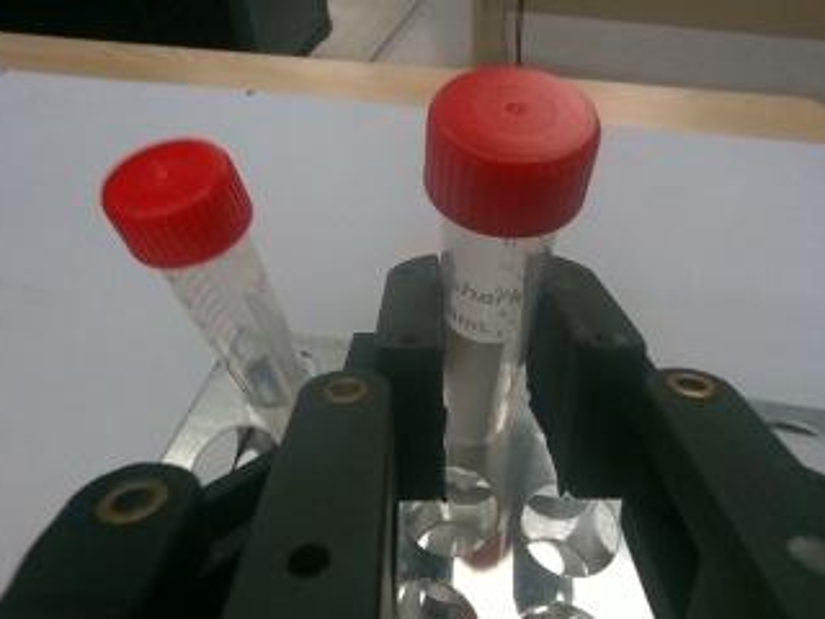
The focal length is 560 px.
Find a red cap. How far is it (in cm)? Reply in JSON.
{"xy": [511, 119], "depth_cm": 6.4}
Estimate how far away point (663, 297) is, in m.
0.249
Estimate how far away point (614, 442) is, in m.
0.079
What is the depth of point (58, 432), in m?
0.208
